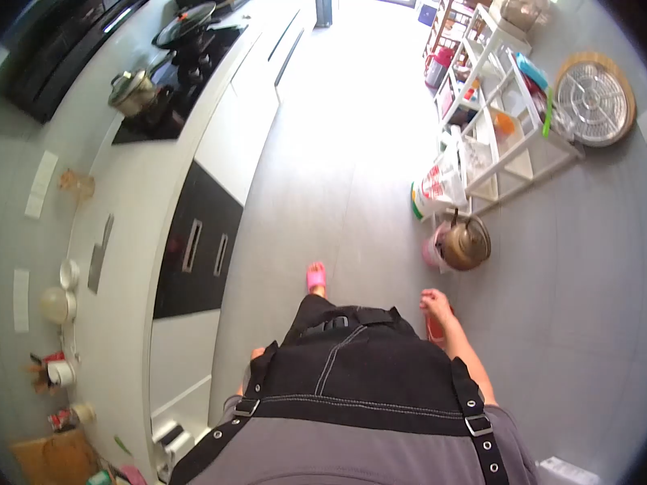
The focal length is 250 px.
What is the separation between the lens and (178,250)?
1.085 metres

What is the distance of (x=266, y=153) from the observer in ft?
4.949

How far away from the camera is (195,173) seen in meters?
0.886

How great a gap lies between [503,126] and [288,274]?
1.354 meters

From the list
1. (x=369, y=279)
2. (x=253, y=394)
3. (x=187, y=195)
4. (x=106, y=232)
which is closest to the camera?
(x=253, y=394)

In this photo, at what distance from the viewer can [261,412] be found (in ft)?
0.675

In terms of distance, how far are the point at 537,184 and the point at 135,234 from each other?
5.209 ft

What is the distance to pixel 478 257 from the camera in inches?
38.85

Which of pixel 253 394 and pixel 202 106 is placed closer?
pixel 253 394

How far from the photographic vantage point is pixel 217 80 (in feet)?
2.469

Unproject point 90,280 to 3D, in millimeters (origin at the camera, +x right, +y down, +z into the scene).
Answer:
(-884, 130, 623)

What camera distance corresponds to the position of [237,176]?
1335 millimetres

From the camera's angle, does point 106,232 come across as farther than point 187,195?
No

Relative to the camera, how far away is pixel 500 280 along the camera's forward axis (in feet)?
3.430

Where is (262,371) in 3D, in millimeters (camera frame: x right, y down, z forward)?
(-72, 154, 263)

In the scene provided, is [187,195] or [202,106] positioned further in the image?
[187,195]

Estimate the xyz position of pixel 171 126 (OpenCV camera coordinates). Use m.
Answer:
(-0.565, -0.447, 0.733)

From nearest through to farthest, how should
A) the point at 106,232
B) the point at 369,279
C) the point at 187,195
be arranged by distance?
the point at 106,232
the point at 187,195
the point at 369,279

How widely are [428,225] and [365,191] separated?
17.56 inches

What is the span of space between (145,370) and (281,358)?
27.23 inches

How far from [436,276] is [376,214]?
0.543 meters

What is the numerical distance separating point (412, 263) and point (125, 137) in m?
1.621

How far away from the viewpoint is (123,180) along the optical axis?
0.670m
